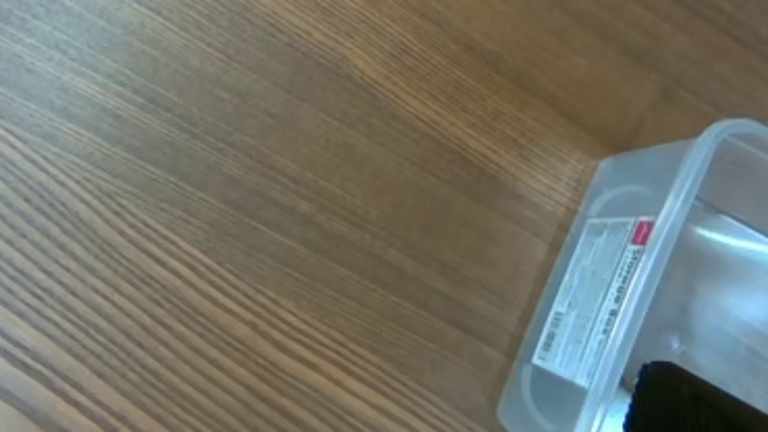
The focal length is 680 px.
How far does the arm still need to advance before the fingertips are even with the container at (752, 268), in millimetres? 250 mm
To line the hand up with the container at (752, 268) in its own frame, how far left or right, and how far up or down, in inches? right 10.0 in, down 6.2 in
